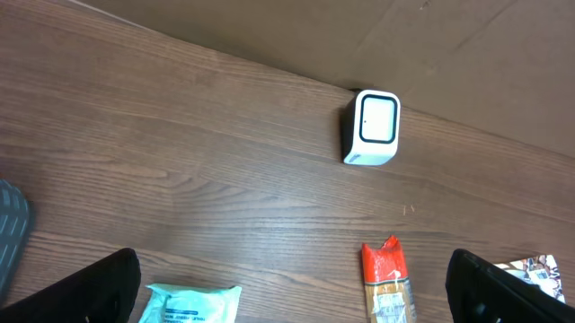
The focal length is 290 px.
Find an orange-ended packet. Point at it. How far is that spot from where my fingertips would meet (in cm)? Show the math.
Where the fingertips would meet: pixel (286, 265), depth ≈ 9.5 cm
Orange-ended packet: pixel (388, 287), depth ≈ 50.2 cm
Ahead = object depth - fingertip depth = 50.2 - 9.5 = 40.7 cm
Right of the fingertips ≈ 17.2 cm
Down from the fingertips ≈ 18.3 cm
Total distance = √(ahead² + right² + down²) = √(40.7² + 17.2² + 18.3²) = 47.8 cm
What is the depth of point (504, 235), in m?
0.612
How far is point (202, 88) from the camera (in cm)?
53.5
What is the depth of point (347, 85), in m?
0.611
